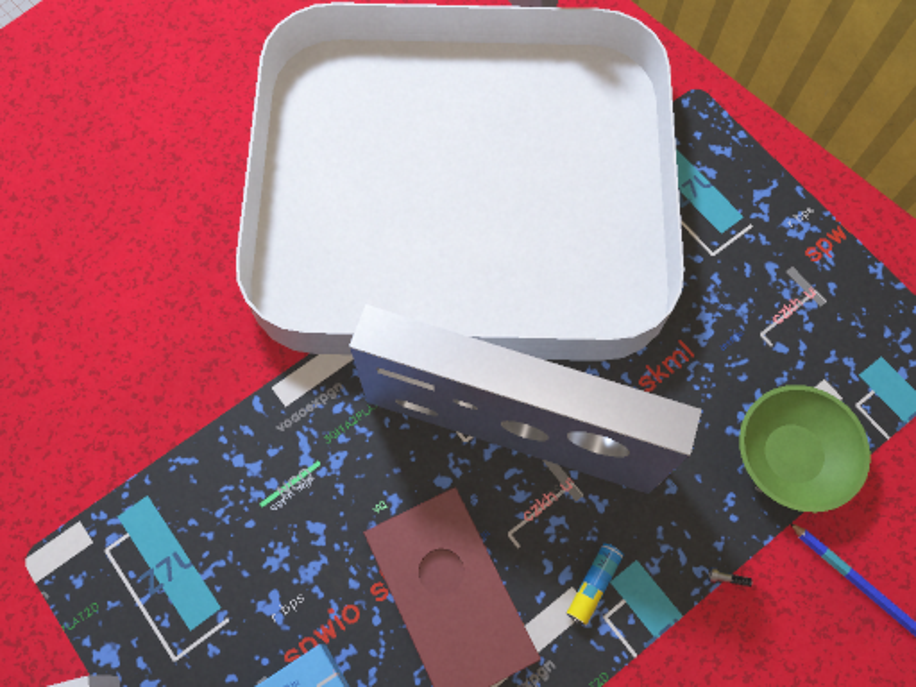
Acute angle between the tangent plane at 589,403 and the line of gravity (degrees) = 90°
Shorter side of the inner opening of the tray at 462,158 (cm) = 26.0 cm
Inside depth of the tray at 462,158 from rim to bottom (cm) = 3.9 cm
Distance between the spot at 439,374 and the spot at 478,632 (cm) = 16.7 cm
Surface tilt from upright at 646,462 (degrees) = 0°
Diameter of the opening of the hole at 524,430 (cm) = 3.0 cm
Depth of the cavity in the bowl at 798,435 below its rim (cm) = 1.8 cm
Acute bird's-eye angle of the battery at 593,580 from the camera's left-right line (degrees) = 59°
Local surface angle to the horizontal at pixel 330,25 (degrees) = 90°
